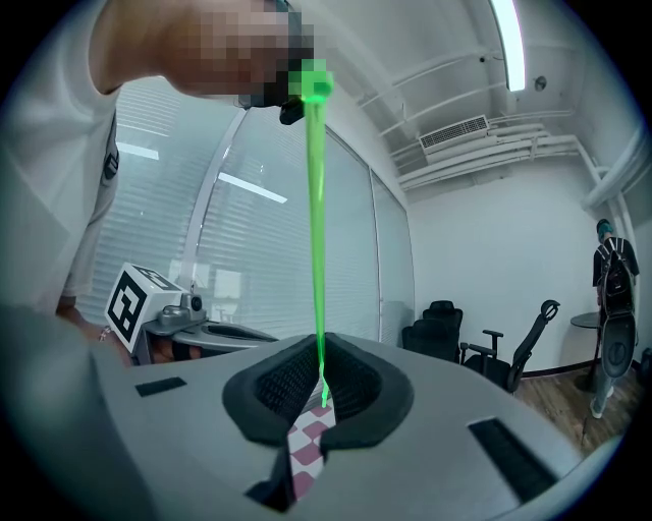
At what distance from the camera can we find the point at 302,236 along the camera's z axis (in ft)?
2.12

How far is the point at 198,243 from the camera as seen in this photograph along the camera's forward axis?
35.9 cm

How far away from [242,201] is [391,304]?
1.26 meters

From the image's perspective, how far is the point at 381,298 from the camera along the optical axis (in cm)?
108.1

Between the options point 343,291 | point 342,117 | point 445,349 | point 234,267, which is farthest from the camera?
point 342,117

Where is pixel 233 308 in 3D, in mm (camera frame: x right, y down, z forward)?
(-280, 155, 411)

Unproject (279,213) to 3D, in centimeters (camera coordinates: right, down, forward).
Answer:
(-18.4, -17.6, 57.7)

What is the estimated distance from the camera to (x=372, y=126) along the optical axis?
171.5 cm

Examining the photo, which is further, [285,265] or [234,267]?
[285,265]

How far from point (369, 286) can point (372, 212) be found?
0.60 meters

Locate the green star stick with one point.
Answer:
(314, 204)

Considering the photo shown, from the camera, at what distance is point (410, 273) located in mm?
1743

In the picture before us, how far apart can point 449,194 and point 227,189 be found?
267.1 cm

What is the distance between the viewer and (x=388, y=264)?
4.151ft

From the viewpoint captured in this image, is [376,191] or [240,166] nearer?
[240,166]

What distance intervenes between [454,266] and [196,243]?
8.076 feet

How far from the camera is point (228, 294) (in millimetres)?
408

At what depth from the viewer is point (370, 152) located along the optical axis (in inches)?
55.80
